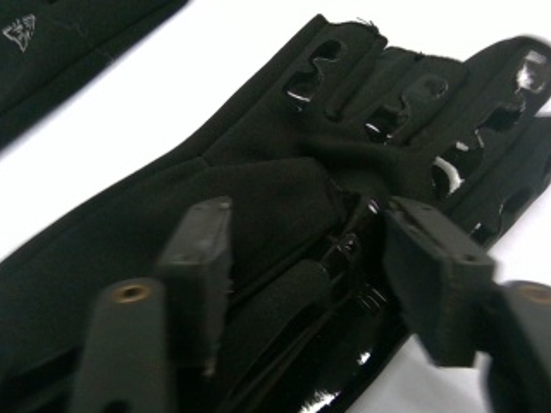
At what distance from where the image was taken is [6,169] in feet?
0.44

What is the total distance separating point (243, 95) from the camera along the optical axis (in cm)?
13.6

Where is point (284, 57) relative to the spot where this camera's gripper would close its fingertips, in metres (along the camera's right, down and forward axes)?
(-0.006, -0.064, 0.032)

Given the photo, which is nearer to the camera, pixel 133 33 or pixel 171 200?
pixel 171 200

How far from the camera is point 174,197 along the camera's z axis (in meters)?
0.11

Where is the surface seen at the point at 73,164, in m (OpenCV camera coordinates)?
(-0.073, -0.015, 0.134)

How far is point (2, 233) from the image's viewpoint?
12.3 centimetres

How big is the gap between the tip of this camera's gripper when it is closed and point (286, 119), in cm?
4.1

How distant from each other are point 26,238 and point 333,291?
0.09 metres

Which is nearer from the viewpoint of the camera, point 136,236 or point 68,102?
point 136,236

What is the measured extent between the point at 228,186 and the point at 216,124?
2.9cm

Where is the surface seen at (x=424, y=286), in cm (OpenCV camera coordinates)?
(2.9, 1.6, 7.4)

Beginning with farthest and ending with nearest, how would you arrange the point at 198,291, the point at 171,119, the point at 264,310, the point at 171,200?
the point at 171,119 > the point at 171,200 > the point at 264,310 > the point at 198,291

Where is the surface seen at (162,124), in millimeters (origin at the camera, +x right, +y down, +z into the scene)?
(-43, -31, 141)

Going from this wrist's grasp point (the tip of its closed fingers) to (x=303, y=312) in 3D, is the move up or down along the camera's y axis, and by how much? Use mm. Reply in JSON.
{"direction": "down", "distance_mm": 20}

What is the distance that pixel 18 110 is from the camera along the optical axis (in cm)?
14.2

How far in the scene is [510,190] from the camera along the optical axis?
0.338 ft

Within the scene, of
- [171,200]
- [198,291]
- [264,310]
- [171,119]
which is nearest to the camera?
[198,291]

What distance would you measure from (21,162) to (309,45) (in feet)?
0.38

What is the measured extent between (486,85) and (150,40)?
131 mm

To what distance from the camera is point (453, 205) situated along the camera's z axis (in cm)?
10.3

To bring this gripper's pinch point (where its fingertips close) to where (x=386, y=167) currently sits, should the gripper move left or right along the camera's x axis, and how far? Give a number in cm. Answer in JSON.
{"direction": "right", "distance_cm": 2.4}

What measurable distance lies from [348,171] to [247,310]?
0.175ft

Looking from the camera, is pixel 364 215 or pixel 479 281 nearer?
pixel 479 281

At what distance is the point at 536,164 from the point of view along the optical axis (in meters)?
0.11

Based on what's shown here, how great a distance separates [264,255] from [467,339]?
5.0 cm

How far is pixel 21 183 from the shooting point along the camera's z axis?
0.428 feet
